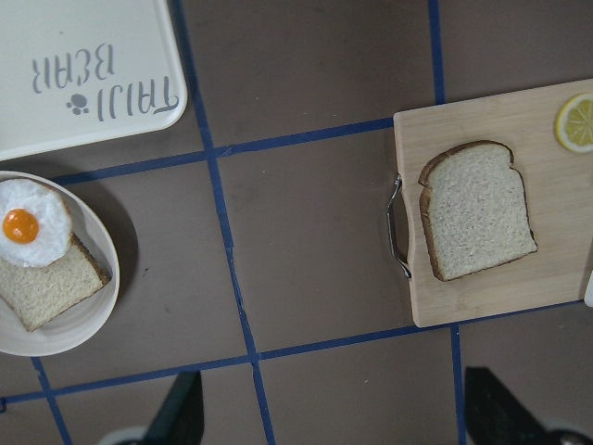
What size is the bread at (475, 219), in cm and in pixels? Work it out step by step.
True span ≈ 13.3 cm
Edges: (460, 146), (486, 268)
Apparent span = sqrt((486 - 460)^2 + (268 - 146)^2) = 125 px
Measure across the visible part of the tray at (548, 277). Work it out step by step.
True span ≈ 23.7 cm
Edges: (492, 97), (514, 311)
Apparent span = sqrt((514 - 492)^2 + (311 - 97)^2) = 215 px
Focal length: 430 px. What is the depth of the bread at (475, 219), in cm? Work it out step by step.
Distance from the camera = focal length * true span / apparent span = 430 * 13.3 / 125 = 45.8 cm
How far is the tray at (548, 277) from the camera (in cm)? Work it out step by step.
Distance from the camera = focal length * true span / apparent span = 430 * 23.7 / 215 = 47.4 cm
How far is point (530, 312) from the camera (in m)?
0.50
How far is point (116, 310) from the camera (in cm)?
48.1
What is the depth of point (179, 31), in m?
0.41
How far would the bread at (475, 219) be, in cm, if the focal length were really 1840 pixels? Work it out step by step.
Distance from the camera = focal length * true span / apparent span = 1840 * 13.3 / 125 = 195.8 cm
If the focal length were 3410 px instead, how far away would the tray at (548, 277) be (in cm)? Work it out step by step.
Distance from the camera = focal length * true span / apparent span = 3410 * 23.7 / 215 = 375.9 cm
